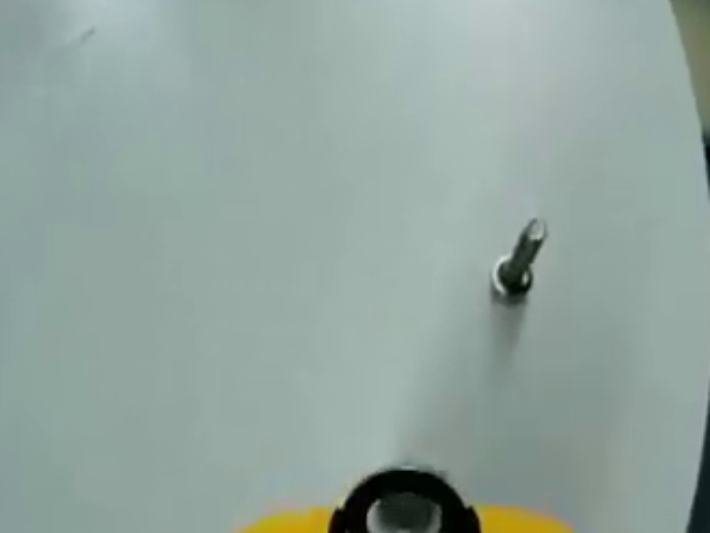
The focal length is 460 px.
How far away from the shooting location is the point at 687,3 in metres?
1.408

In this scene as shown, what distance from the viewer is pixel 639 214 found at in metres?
0.222

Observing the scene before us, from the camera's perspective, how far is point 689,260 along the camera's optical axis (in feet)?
0.680

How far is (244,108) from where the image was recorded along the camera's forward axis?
292 mm

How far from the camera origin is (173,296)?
0.242 meters

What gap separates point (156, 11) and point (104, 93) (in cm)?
11.7

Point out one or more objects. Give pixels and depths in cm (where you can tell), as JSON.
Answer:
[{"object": "white oval desk", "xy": [216, 214], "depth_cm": 25.9}, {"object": "dark metal ring washer", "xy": [404, 521]}]

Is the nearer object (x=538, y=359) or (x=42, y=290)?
(x=538, y=359)

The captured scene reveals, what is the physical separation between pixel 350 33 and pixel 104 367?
11.01 inches

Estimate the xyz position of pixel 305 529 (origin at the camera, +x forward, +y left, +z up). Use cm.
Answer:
(8.9, 1.2, -5.8)

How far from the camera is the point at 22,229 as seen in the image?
0.947 feet

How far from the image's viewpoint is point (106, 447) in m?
0.213

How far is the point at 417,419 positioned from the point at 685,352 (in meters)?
0.145

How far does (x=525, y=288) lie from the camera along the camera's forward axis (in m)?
0.203

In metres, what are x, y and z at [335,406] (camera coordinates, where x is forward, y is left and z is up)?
(0.206, 0.010, -0.065)

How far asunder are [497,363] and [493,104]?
0.161m

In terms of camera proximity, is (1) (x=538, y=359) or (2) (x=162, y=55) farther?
(2) (x=162, y=55)

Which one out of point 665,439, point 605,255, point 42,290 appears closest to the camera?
point 665,439
